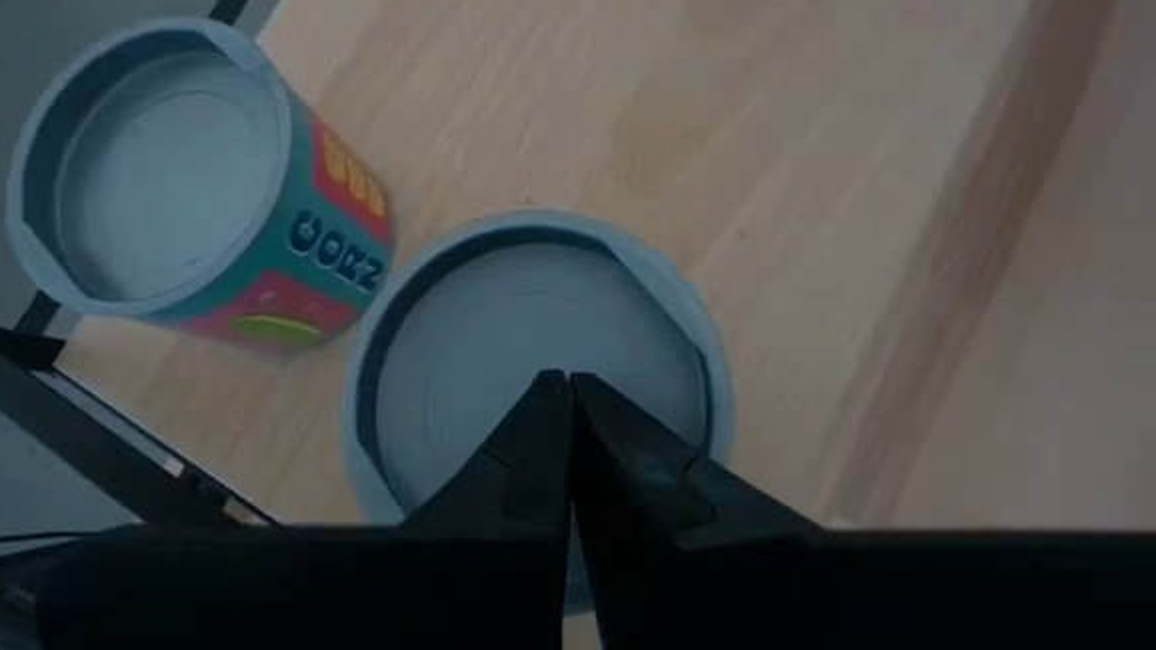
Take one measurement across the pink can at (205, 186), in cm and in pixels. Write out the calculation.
Physical span ≈ 6.1 cm
Edge pixels: (176, 328), (238, 32)
Span in the image = √((238 − 176)² + (328 − 32)²) = 302 px
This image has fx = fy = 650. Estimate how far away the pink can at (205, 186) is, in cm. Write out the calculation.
Depth = focal length × physical span / span in the image = 650 × 6.1 / 302 = 13.1 cm
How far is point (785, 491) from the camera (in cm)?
14.8
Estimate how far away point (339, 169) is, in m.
0.14
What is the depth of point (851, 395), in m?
0.15
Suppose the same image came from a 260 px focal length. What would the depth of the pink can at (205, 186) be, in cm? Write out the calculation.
Depth = focal length × physical span / span in the image = 260 × 6.1 / 302 = 5.3 cm
